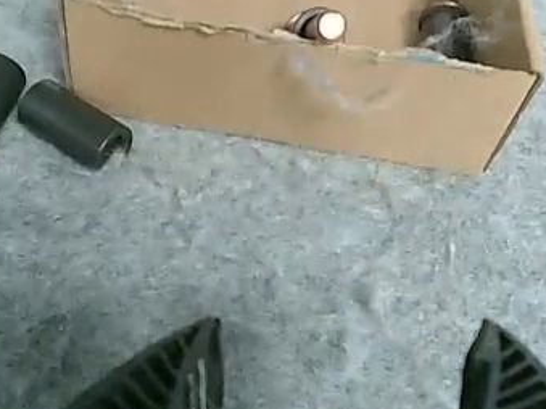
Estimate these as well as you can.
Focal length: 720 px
the spot at pixel 421,400 observed depth: 8 inches
camera-to-spot at pixel 94,303 distance: 8 inches
which nearer the spot at pixel 289,153 vs the spot at pixel 153,374: the spot at pixel 153,374
the spot at pixel 66,190 range from camera: 9 inches
the spot at pixel 213,45 observed depth: 9 inches
the spot at pixel 421,287 depth value: 9 inches
